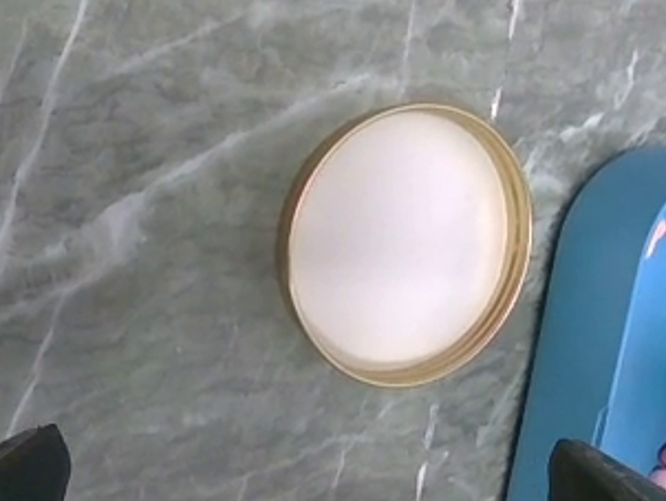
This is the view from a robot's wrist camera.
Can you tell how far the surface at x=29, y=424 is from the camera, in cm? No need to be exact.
23 centimetres
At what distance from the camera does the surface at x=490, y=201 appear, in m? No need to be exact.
0.28 metres
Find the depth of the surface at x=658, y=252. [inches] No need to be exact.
12 inches
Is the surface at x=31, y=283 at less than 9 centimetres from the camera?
nope
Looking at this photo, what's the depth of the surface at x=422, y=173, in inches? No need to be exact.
10 inches
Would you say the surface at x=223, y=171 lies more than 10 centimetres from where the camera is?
yep
